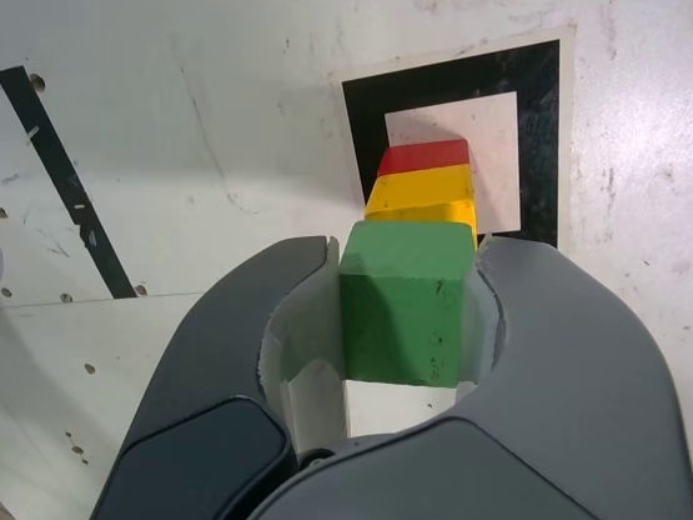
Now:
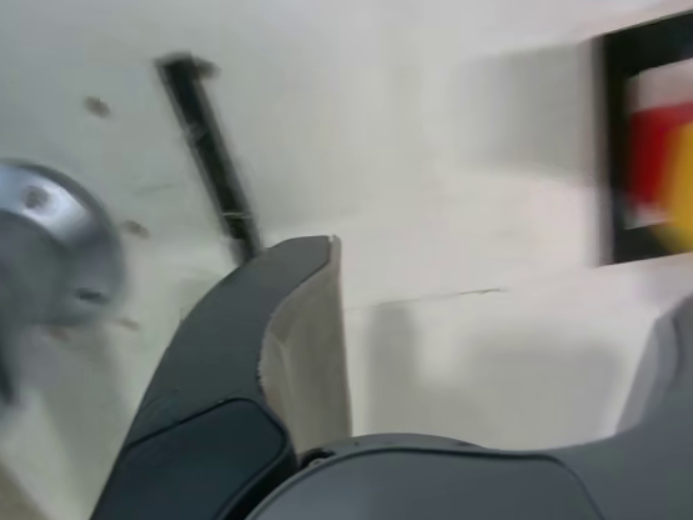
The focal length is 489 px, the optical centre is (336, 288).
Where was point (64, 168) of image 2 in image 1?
out of view
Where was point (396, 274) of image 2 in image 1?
[216, 266]
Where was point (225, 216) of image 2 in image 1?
[75, 208]
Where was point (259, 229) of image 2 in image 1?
[101, 221]
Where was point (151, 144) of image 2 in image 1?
[3, 142]
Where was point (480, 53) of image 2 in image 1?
[255, 88]
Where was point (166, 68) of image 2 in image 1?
[8, 79]
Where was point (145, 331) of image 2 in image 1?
[21, 300]
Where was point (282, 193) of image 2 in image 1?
[115, 192]
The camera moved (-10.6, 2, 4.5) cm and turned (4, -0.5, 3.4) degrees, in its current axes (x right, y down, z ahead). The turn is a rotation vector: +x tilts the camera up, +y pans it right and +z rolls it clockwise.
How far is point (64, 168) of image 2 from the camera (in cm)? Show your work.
In image 1: out of view, so can't triangulate
Depth by eye ≈ 27.1 cm
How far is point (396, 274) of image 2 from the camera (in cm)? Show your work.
In image 1: (216, 266)
Lens distortion: small
Without the rotation = (216, 266) rotated by (-4, 0.5, -3.4) degrees = (220, 307)
Parallax in x = 220 - 396 = -176 px
Pixels from centre = 220 - 336 = -116 px
Depth = (focal length · move right - pixels from centre · move ahead) / parallax = (489 · (-10.6) - (-116) · 4.5) / (-176) = (-5183.4 - (-522)) / (-176) = -4661.4 / (-176) = 26.5 cm
